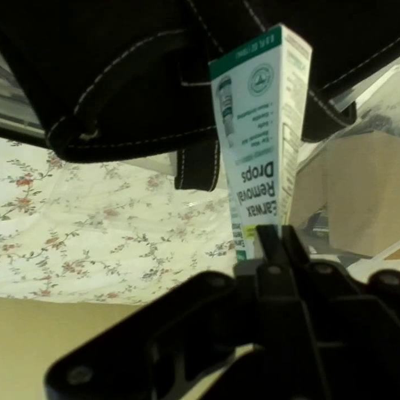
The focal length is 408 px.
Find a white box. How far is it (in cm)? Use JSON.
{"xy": [255, 128], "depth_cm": 16.6}
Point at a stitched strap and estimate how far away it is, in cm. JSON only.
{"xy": [197, 167], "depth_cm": 30.3}
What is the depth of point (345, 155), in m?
0.78
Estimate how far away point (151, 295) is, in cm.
104.4
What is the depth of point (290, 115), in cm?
16.0
